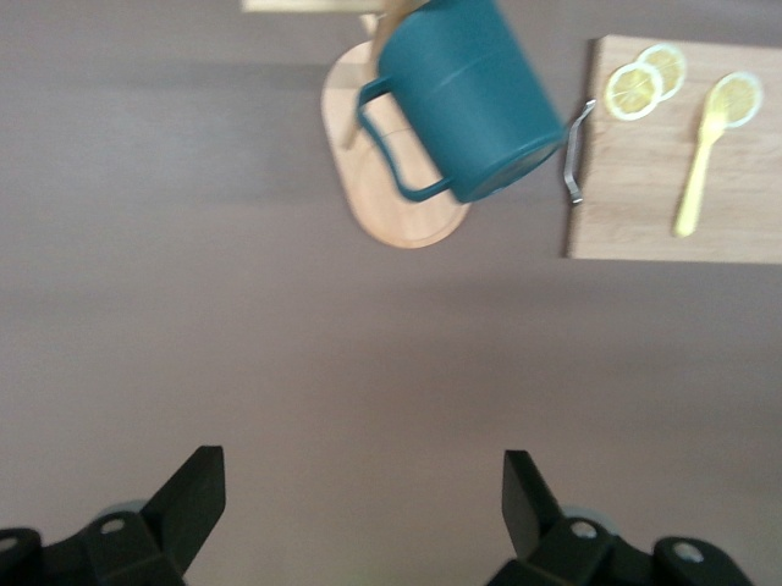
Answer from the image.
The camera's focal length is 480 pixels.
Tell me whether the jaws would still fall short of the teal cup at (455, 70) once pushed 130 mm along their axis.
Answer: no
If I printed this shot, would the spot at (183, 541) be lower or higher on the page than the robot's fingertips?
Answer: lower
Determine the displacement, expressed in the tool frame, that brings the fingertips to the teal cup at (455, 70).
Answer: right by 42 mm; up by 174 mm; forward by 99 mm
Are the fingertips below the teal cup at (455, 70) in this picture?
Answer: yes
